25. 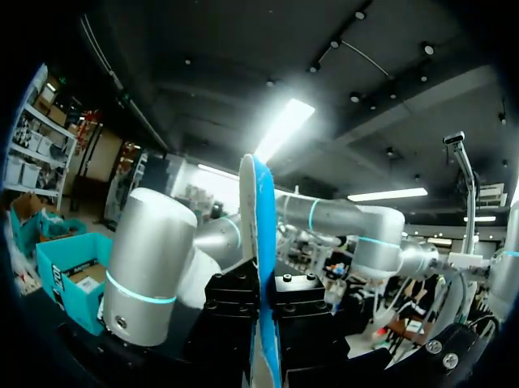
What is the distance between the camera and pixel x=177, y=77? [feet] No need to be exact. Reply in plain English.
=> I'd say 7ft.
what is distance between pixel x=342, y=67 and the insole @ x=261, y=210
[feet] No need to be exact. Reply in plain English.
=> 7ft or so.
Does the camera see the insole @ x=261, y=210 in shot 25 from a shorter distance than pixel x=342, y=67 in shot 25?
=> Yes
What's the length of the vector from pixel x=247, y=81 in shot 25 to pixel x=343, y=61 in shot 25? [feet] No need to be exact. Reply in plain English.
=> 4ft
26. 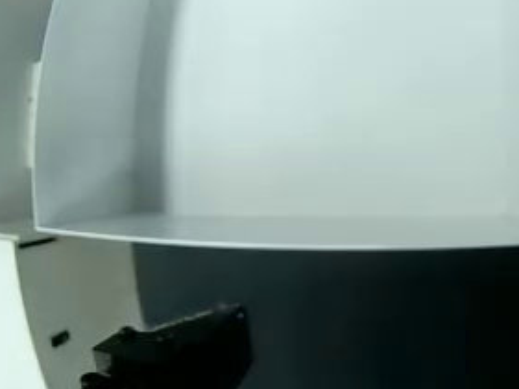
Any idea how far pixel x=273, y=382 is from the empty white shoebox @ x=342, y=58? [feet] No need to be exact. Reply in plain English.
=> roughly 1ft
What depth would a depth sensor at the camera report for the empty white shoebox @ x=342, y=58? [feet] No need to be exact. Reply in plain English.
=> 1ft.
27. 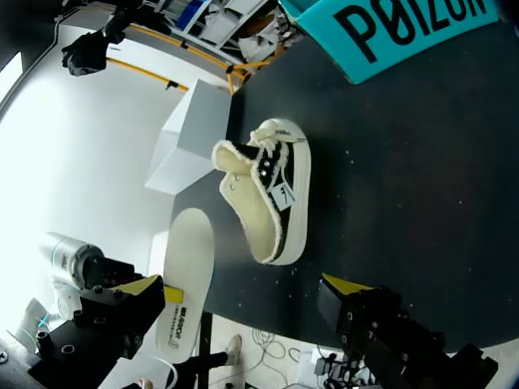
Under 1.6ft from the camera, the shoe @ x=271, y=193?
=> Yes
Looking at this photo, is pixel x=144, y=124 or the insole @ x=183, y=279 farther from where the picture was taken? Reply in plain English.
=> Pixel x=144, y=124, by depth.
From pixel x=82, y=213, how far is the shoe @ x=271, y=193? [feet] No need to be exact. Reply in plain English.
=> Approximately 5ft.
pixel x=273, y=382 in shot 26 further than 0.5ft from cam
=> Yes
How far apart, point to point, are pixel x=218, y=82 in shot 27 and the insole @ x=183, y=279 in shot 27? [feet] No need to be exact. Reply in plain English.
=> Just about 8ft.
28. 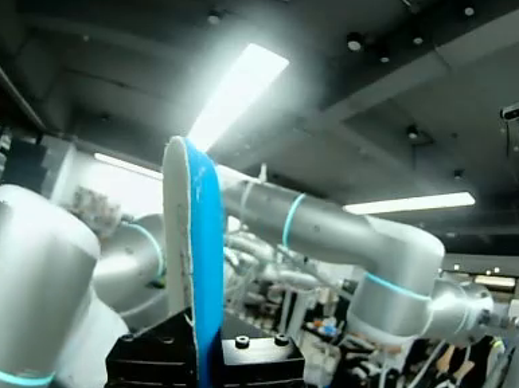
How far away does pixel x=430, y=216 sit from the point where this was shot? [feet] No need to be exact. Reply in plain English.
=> Approximately 13ft.
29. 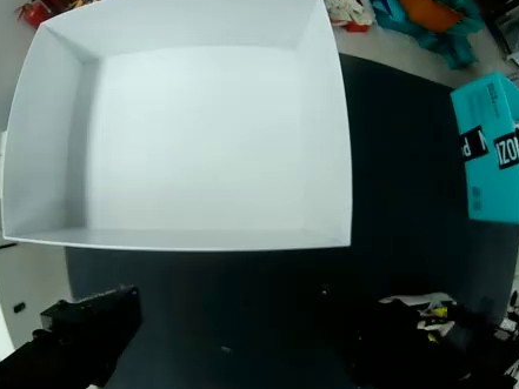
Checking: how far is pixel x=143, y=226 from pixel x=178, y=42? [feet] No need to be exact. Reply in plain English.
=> The distance is about 1ft.
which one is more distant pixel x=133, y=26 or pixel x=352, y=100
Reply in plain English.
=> Probably pixel x=352, y=100.
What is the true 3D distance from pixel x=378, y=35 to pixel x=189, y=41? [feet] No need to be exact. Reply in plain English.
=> 5ft or so.
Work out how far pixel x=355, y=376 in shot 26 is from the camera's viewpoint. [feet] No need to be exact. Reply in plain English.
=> Estimated at 1ft.
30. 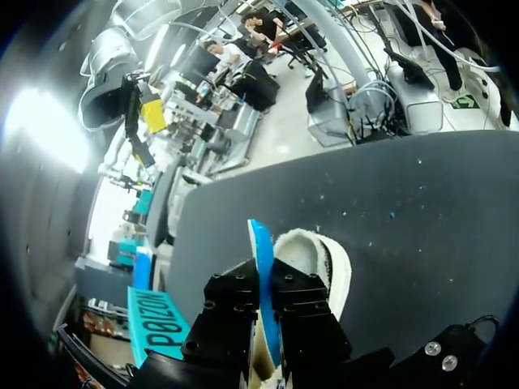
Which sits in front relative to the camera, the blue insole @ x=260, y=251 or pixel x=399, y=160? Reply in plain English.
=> That would be the blue insole @ x=260, y=251.
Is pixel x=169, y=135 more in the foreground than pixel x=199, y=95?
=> No
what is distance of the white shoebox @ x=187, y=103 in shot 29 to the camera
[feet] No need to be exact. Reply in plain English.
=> 1ft or so.
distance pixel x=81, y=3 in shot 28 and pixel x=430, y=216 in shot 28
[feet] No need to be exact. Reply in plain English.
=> Looks like 18ft.
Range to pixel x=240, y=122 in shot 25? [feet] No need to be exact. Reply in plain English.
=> Looks like 10ft.
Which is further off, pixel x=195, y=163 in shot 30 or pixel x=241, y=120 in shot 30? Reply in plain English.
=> Pixel x=195, y=163 in shot 30.
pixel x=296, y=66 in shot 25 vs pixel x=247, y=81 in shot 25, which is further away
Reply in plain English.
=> pixel x=247, y=81 in shot 25
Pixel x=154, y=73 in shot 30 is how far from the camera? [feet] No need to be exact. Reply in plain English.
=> It's about 10ft away.
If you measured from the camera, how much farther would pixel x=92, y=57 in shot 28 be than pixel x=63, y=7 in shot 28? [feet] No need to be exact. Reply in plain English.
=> 3ft behind.
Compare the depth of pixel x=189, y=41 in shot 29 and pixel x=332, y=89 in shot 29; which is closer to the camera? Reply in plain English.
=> I'd say pixel x=332, y=89 in shot 29.
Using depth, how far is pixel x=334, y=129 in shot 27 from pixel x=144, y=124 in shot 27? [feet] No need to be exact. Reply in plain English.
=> Approximately 6ft.
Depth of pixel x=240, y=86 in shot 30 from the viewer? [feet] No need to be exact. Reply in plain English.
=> Around 5ft.
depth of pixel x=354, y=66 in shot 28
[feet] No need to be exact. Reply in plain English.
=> Looks like 7ft.
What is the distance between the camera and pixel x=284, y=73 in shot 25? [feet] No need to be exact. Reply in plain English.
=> Close to 6ft.
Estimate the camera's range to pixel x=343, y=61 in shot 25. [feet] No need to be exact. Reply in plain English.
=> That's 4ft.
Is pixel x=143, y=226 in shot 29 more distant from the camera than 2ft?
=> No
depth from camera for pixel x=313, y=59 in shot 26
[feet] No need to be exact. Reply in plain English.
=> I'd estimate 1ft.
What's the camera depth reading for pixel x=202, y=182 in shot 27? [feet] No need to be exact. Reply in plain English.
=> Somewhere near 2ft.
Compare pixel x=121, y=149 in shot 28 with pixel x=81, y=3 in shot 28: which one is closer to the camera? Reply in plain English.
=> Pixel x=81, y=3 in shot 28 is the nearer one.
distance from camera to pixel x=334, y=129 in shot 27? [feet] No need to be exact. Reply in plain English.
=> About 1ft from the camera.
